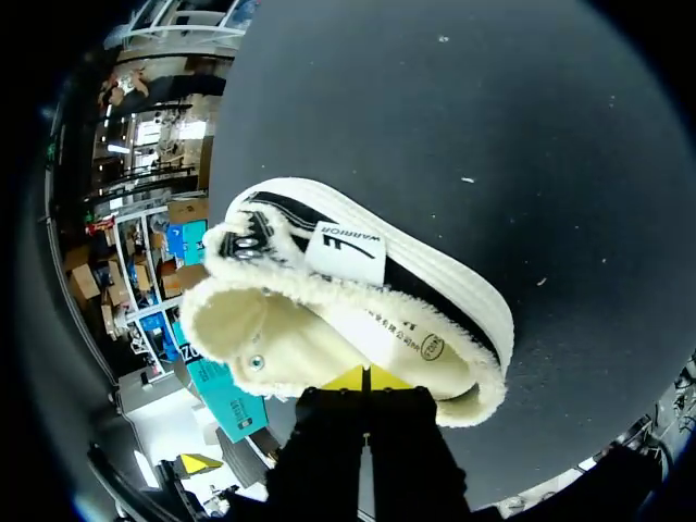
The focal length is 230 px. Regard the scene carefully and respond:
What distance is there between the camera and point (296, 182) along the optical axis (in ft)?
0.527

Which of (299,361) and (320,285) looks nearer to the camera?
(320,285)

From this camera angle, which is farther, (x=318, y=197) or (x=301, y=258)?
(x=318, y=197)

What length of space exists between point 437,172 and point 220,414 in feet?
1.944

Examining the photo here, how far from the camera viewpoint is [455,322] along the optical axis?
0.087 metres

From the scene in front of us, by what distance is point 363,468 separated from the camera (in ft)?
0.873

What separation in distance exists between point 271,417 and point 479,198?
2.194ft

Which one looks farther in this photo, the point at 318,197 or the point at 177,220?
the point at 177,220

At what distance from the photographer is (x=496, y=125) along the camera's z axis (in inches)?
3.24

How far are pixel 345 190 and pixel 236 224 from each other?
7.9cm

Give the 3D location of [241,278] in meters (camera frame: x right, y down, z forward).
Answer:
(-0.043, 0.000, 0.073)

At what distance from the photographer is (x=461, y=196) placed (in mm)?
108

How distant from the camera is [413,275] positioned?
0.103m

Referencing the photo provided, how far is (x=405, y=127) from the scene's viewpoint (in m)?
0.114

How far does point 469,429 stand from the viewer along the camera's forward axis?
13.8 cm

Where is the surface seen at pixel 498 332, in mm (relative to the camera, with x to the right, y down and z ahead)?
(61, 24, 88)

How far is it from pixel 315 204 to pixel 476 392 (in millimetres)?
136
